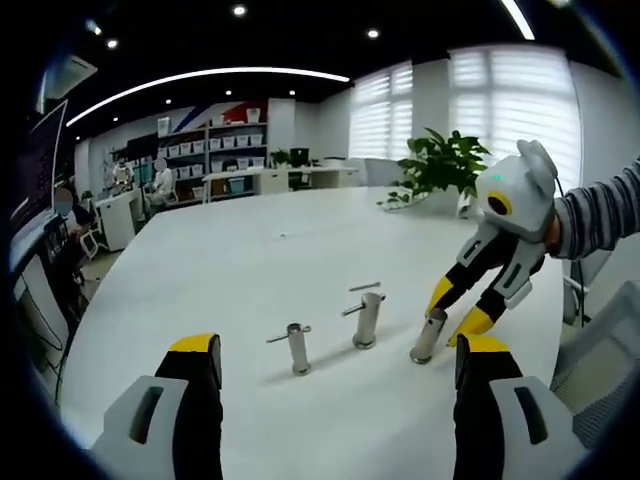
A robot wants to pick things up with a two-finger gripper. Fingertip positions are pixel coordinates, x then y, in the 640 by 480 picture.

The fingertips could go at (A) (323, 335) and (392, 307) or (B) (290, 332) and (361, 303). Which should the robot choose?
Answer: A

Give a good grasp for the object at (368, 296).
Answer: [[333, 326], [389, 317]]

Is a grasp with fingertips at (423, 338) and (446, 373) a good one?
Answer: No

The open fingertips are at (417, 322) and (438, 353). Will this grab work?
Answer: Yes

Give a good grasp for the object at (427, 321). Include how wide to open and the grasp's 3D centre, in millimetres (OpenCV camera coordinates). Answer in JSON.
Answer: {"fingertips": [[411, 329], [447, 343]], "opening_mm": 41, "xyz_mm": [98, 93, 184]}

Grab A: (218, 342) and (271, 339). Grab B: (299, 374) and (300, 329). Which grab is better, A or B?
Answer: B

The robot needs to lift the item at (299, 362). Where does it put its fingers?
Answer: [[286, 341], [310, 359]]

